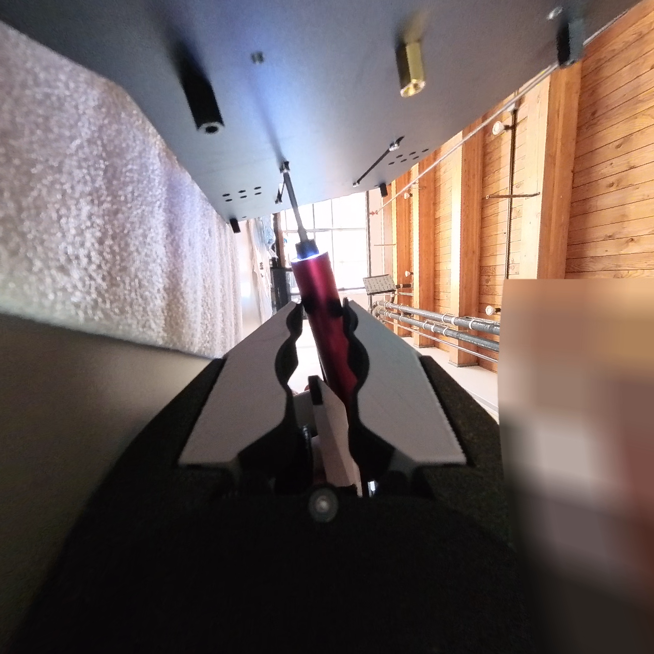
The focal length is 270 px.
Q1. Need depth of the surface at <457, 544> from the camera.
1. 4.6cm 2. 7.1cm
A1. 1

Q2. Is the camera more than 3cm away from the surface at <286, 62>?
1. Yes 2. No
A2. 1

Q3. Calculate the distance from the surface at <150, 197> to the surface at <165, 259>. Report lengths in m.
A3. 0.019m.

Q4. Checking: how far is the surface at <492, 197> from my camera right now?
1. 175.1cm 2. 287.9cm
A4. 2

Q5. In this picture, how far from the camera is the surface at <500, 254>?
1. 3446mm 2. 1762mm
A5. 1

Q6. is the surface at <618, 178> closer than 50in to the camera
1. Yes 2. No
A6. 2

